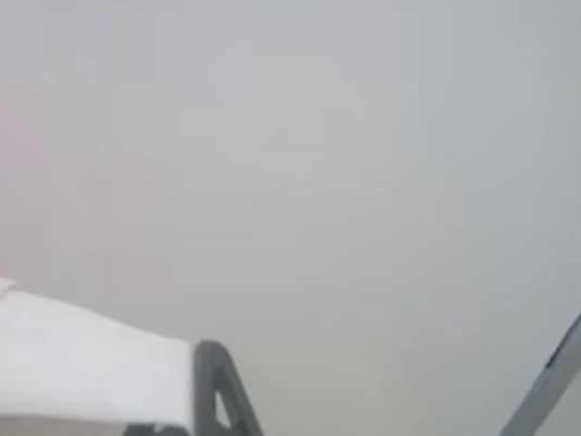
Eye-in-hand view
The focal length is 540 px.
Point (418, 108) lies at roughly 33 cm from the camera.
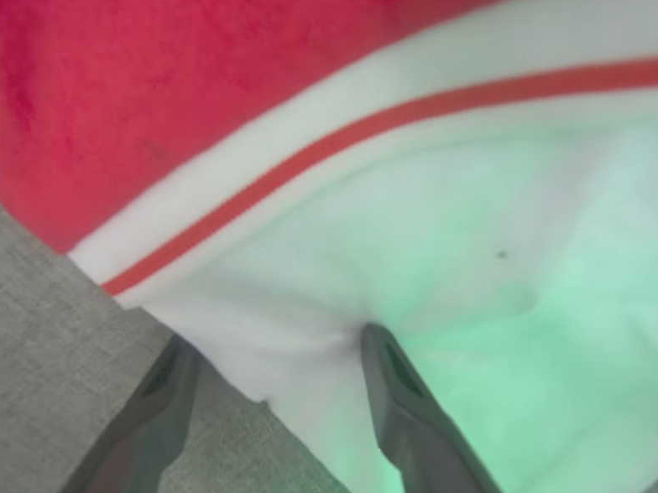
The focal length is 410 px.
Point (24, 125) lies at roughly 8 cm from the camera.
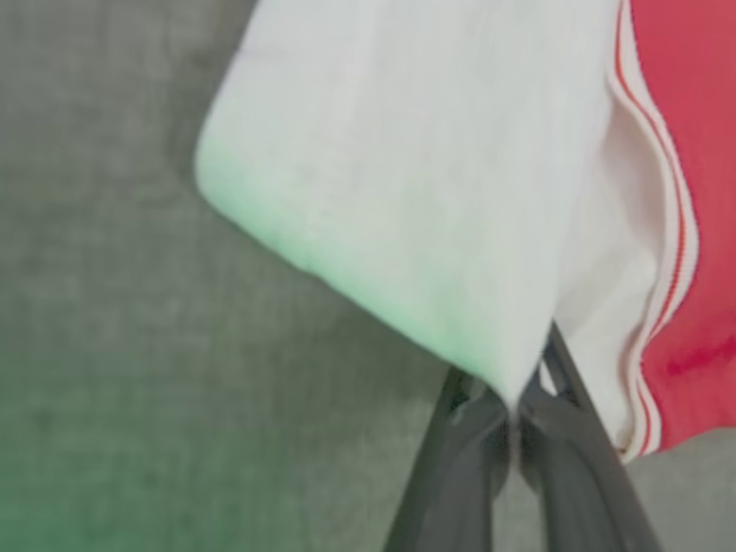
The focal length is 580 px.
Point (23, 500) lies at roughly 9 cm from the camera.
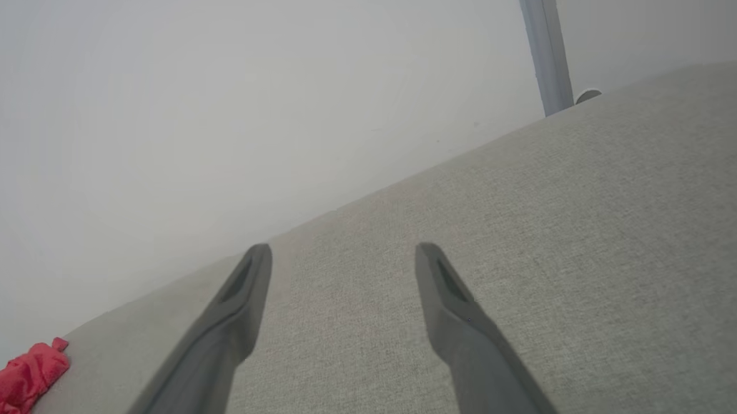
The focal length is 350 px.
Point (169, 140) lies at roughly 52 cm from the camera.
